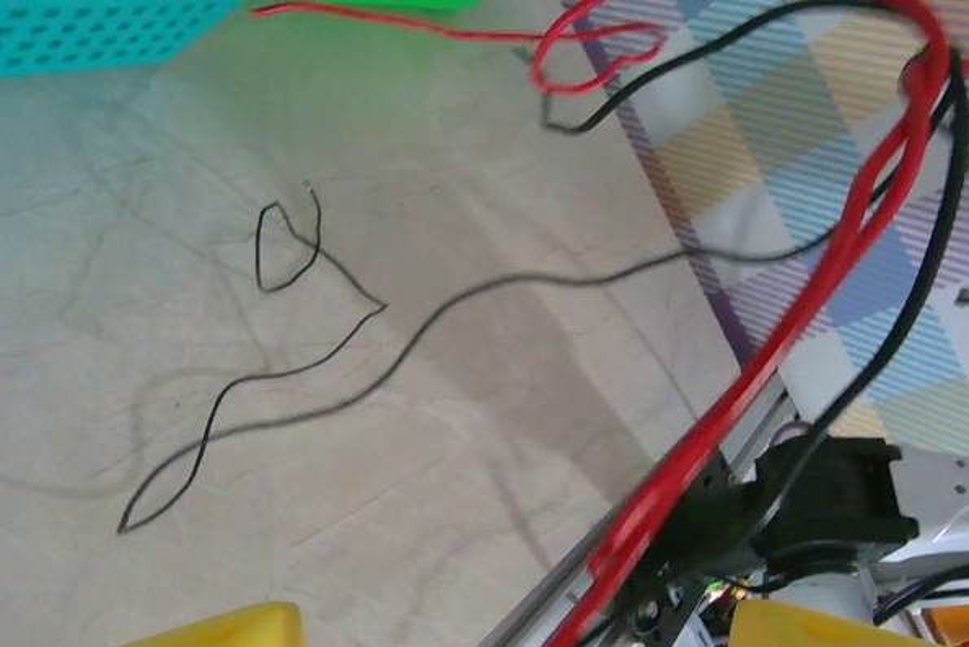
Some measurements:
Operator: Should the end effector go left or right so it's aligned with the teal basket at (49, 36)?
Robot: left
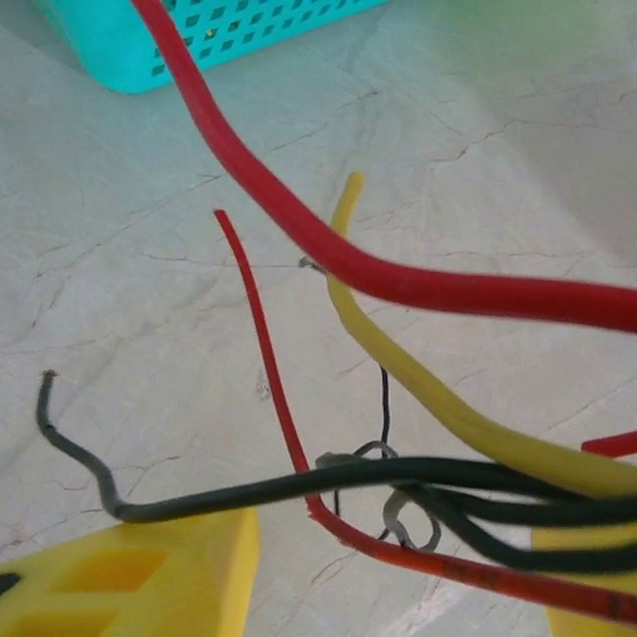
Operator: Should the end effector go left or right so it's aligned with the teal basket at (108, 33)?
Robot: left
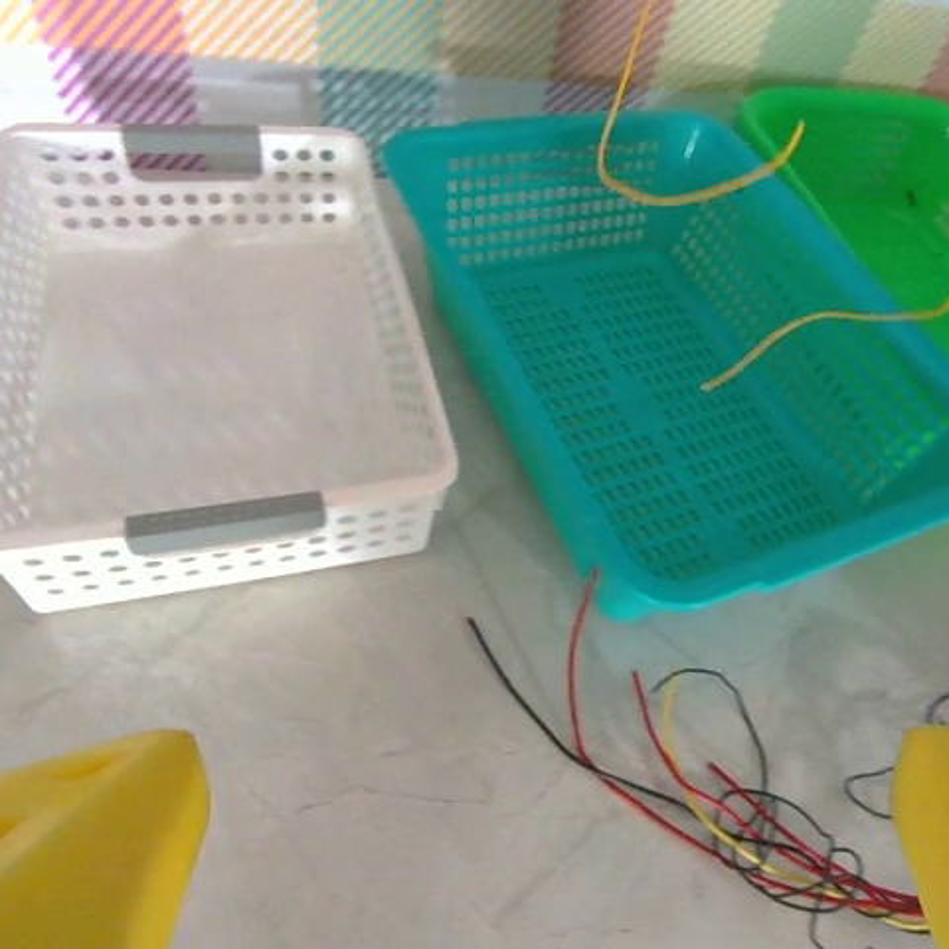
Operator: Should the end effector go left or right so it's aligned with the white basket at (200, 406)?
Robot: left
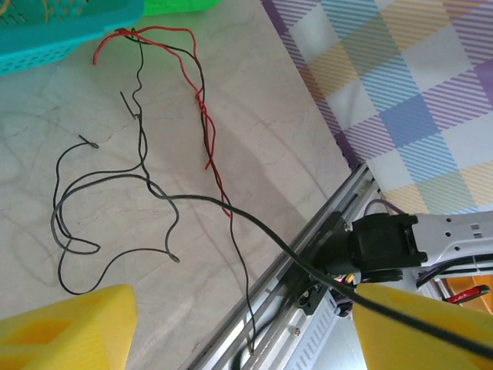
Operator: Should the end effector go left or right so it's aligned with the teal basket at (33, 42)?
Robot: left
